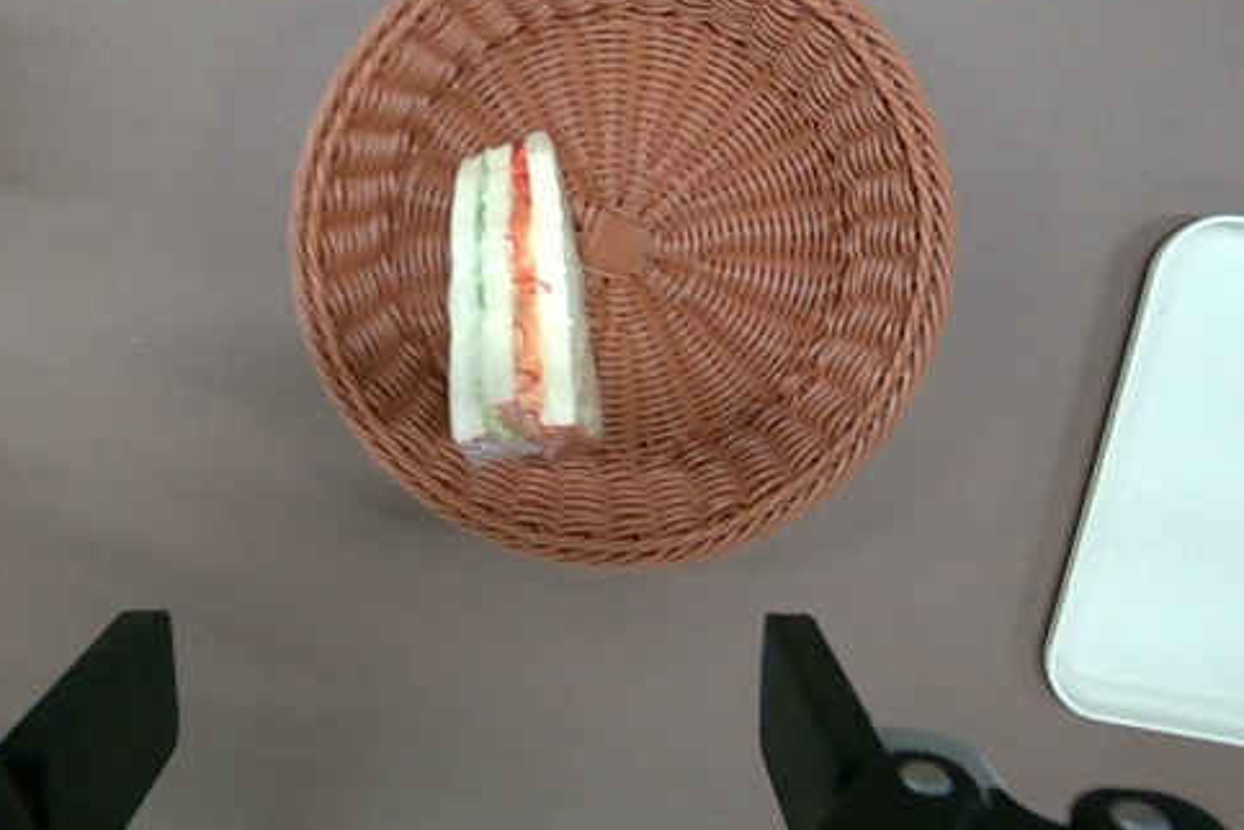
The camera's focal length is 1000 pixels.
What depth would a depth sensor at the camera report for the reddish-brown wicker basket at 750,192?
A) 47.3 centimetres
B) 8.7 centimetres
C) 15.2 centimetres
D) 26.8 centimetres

A

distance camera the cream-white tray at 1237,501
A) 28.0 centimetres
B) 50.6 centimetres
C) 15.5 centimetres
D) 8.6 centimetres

B

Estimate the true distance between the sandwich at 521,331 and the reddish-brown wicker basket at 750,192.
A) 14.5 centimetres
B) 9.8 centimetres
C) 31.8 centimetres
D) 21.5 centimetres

A

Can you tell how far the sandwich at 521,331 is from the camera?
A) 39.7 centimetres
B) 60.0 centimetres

A

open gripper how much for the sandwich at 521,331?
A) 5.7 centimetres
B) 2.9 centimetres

A

